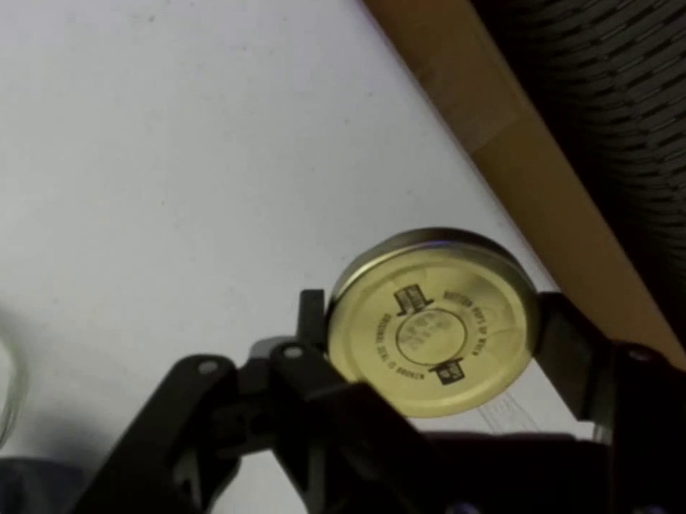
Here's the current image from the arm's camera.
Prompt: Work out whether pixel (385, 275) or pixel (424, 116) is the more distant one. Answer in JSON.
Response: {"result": "pixel (424, 116)"}

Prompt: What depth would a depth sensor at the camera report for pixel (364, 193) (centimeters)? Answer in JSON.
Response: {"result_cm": 21.6}

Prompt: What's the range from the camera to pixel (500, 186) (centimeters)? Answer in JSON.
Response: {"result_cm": 22.4}

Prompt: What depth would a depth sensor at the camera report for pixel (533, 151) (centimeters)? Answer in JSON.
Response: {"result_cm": 22.2}

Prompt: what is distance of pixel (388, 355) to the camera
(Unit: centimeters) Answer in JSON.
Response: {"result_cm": 16.3}

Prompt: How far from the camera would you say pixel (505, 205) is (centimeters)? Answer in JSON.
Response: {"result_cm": 22.7}

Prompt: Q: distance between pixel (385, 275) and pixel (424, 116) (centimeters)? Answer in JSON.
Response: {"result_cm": 8.4}

